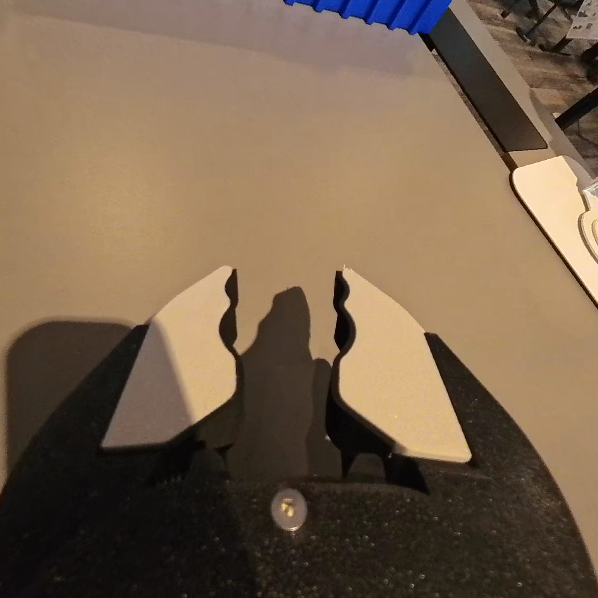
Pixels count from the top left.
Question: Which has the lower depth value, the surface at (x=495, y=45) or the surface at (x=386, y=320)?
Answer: the surface at (x=386, y=320)

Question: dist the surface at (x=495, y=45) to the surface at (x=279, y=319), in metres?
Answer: 0.544 metres

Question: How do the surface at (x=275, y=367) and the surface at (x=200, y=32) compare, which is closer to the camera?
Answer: the surface at (x=275, y=367)

